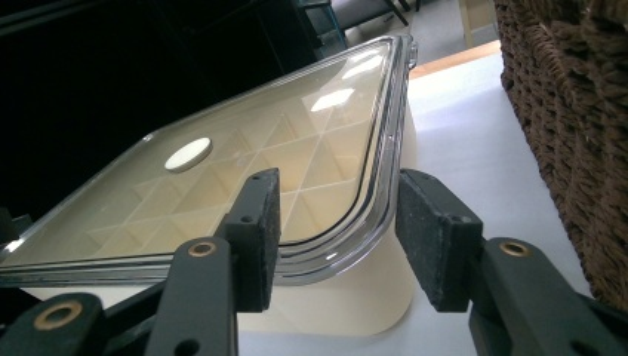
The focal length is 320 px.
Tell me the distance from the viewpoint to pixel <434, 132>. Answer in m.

approx. 0.261 m

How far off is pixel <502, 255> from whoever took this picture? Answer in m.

approx. 0.066 m

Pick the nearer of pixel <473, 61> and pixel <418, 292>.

pixel <418, 292>

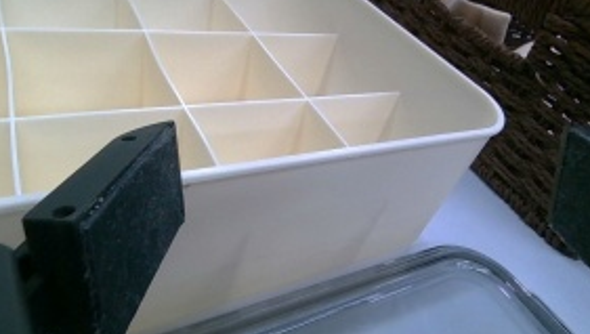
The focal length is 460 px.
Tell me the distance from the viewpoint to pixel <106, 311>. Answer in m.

approx. 0.072 m

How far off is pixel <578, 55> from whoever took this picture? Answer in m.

approx. 0.216 m

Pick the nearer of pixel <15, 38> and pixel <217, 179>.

pixel <217, 179>

